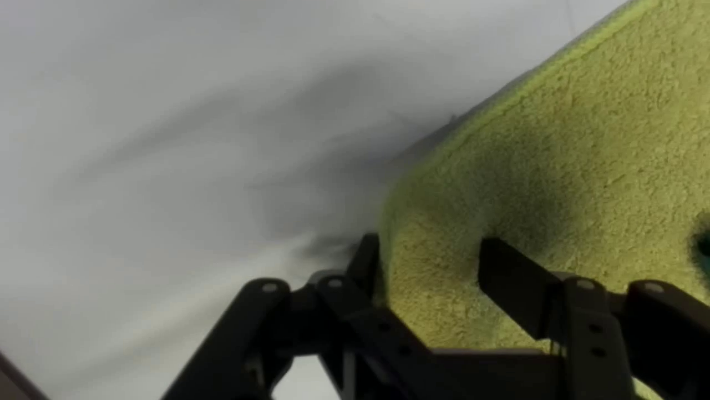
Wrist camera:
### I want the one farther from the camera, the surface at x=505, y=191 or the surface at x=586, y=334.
Farther: the surface at x=505, y=191

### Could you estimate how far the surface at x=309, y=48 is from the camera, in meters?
Somewhere near 0.149 m.

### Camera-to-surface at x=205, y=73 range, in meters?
Close to 0.152 m.

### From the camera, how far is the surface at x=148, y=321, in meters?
Approximately 0.178 m.

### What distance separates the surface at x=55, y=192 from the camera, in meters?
Its depth is about 0.163 m.

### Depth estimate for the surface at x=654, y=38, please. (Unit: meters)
Around 0.141 m.

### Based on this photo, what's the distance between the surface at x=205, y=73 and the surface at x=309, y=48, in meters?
approx 0.040 m

